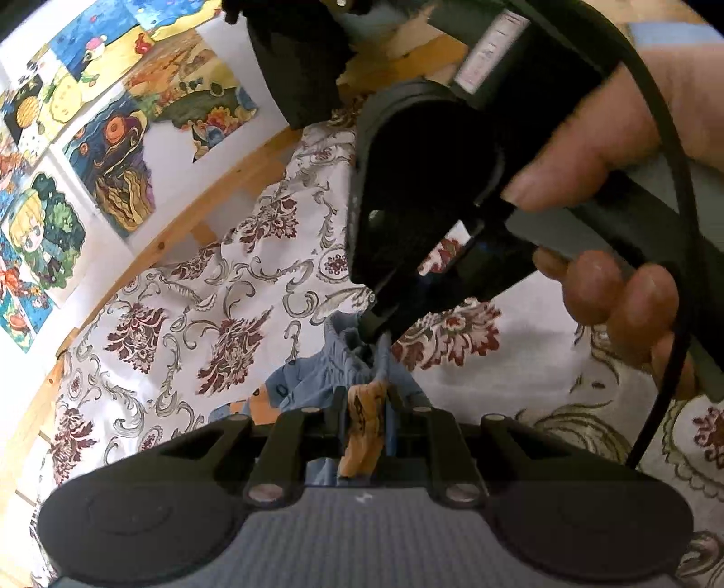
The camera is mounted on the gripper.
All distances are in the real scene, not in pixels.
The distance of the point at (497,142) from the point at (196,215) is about 35 inches.
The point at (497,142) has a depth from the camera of 3 inches.
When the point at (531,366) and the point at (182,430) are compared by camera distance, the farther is the point at (182,430).
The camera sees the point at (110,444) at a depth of 15 inches.
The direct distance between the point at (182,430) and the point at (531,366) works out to 17 inches.
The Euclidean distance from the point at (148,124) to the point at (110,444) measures 32 inches.
